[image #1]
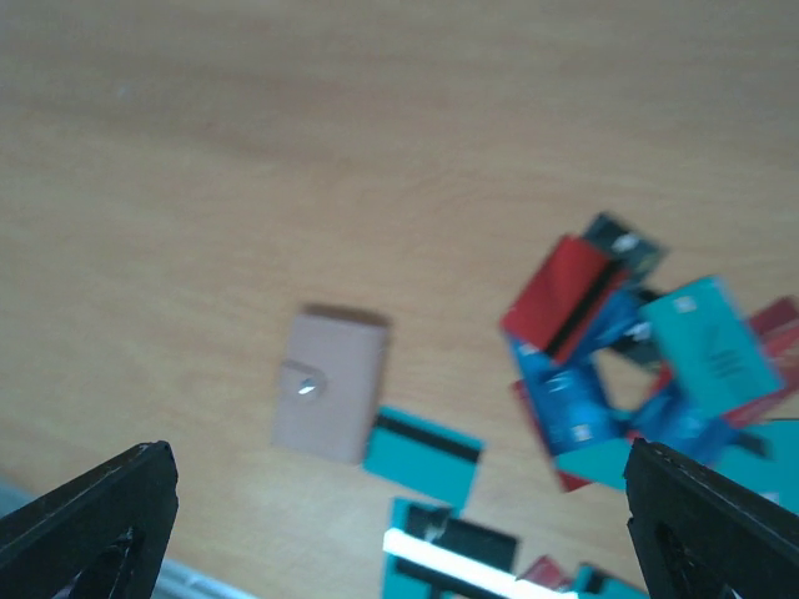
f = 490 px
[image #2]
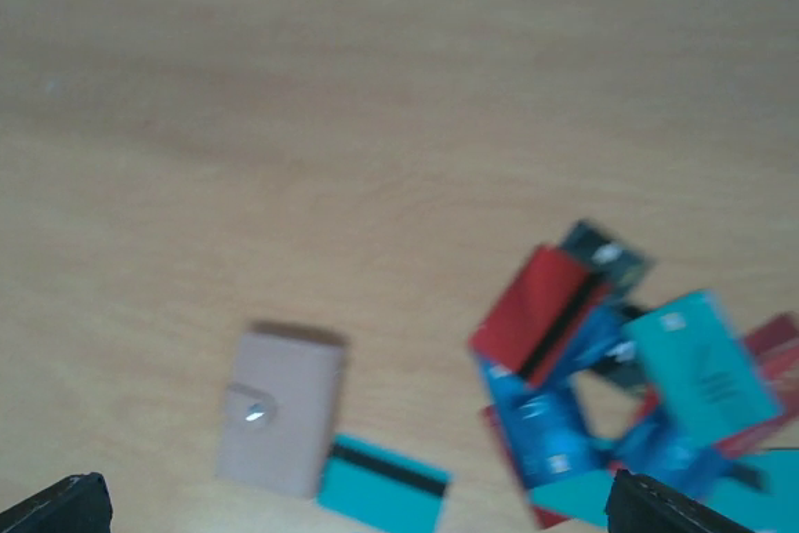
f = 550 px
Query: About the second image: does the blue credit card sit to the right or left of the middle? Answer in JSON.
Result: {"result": "right"}
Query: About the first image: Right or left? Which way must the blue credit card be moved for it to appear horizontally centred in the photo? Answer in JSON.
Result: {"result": "left"}
